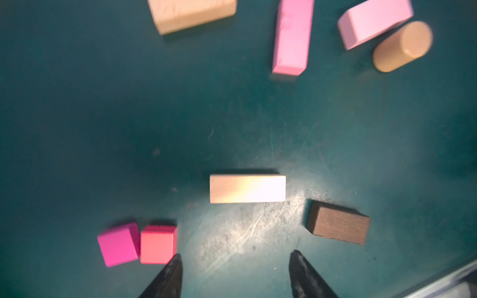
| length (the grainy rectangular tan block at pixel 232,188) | 7.3 cm |
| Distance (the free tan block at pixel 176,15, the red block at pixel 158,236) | 18.7 cm |
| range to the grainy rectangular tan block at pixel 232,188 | 16.0 cm |
